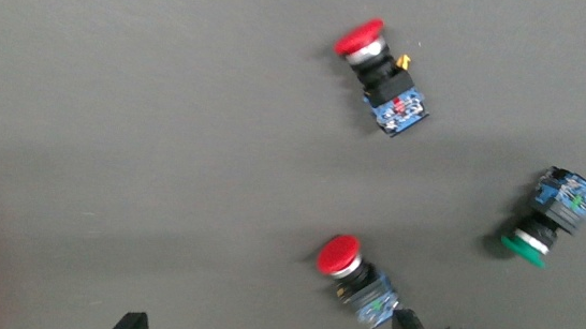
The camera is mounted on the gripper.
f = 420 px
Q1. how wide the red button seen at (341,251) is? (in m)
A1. About 0.039m.

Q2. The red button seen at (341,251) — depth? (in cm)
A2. About 32.7cm.

